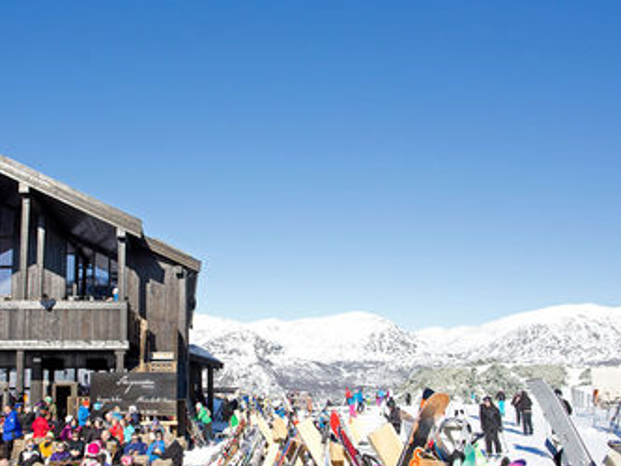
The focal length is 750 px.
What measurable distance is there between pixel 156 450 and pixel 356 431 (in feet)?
34.5

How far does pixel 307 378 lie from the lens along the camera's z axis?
236ft

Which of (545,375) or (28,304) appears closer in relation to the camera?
(28,304)

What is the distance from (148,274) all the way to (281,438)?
15.9 m

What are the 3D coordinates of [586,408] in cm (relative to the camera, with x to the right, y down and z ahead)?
(1080, 693, 3036)

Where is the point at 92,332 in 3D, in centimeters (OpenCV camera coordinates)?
(-600, 273, 2028)

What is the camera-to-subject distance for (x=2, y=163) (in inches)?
801

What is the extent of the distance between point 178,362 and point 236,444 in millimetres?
8660

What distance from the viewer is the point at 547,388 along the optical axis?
287 cm

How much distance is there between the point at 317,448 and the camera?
17.5 ft

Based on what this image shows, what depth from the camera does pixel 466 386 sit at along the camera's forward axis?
4533 cm

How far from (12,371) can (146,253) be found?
541 centimetres

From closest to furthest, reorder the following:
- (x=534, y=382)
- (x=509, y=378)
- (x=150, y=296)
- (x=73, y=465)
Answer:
(x=534, y=382) → (x=73, y=465) → (x=150, y=296) → (x=509, y=378)

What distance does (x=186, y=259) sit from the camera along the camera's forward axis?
23639 mm

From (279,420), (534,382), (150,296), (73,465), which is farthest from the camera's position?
(150,296)

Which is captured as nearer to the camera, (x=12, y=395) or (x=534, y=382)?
(x=534, y=382)

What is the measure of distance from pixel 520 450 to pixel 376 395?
26.4 meters

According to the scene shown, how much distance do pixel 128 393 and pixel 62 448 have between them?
4.31m

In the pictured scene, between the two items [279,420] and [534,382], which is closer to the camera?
[534,382]

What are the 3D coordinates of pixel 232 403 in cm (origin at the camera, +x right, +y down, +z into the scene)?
(-363, 789, 3460)

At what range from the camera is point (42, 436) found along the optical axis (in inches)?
625

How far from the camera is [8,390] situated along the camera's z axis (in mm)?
20139

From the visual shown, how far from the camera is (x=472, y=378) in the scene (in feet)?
154
